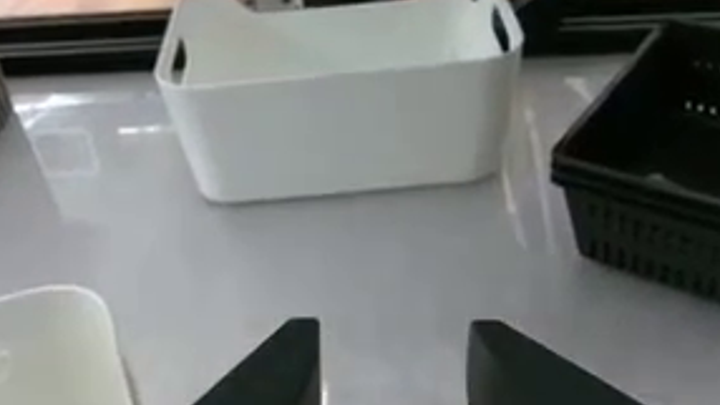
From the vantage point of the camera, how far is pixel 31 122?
0.564 m

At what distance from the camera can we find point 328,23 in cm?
54.3

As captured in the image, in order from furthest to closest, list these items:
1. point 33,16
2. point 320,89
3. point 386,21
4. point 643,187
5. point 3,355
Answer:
point 33,16, point 386,21, point 320,89, point 643,187, point 3,355

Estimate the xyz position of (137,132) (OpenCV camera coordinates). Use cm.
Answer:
(-15.1, -4.7, 54.3)

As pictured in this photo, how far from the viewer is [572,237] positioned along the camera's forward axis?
425 mm

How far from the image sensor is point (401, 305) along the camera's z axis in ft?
1.304

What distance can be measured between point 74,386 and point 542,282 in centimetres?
22.4

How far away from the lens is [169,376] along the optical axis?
37.3cm

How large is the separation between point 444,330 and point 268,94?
14.8 centimetres

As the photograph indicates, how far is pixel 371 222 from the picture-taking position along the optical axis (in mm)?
450

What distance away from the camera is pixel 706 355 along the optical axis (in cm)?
36.0

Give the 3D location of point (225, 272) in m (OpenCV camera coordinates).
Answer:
(-0.071, 0.037, 0.425)

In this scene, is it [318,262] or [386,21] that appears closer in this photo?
[318,262]

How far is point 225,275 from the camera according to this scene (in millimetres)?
425

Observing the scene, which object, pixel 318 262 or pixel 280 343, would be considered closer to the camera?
pixel 280 343

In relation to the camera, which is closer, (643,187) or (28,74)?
(643,187)

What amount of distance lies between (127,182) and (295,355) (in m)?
0.429

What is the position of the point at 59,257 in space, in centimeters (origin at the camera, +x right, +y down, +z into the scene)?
(-16.8, 3.1, 44.7)

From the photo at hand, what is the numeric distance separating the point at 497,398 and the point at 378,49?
0.472 meters

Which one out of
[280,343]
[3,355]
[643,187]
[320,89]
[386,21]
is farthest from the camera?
[386,21]

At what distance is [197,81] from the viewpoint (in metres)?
0.501

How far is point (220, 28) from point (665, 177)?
0.282 metres

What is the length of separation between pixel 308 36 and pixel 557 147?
0.226m
